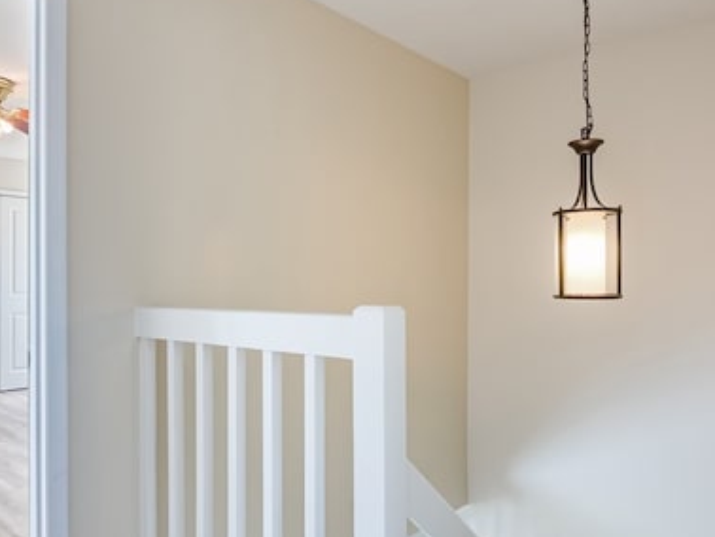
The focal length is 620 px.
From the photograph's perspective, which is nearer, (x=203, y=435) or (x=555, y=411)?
(x=203, y=435)

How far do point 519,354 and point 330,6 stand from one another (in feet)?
6.78

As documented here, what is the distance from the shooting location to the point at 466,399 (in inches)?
144

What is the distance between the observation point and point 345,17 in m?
2.90

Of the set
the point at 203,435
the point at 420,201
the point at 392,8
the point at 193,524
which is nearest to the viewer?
the point at 203,435

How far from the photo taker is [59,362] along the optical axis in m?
1.72

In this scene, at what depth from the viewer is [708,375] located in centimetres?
297

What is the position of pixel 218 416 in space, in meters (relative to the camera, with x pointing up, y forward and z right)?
(-0.56, 2.25, -0.52)

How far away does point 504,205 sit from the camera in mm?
3594

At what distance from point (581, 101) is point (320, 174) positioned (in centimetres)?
153

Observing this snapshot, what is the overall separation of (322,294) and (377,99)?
1.03 meters

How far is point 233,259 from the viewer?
2.32 meters

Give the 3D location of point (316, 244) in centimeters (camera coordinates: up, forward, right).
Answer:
(10, 273, -18)

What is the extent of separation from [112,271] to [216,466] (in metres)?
0.89

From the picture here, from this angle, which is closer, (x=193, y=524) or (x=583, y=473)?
(x=193, y=524)

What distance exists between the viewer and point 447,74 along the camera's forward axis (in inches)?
141

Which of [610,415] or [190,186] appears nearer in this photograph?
[190,186]

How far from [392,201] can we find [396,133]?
0.35 meters

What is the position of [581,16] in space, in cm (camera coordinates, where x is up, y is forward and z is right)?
(114, 293, 101)

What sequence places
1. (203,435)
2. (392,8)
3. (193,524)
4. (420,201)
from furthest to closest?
(420,201) → (392,8) → (193,524) → (203,435)

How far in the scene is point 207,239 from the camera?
87.1 inches

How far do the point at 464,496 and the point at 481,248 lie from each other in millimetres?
1466

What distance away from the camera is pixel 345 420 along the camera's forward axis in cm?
288
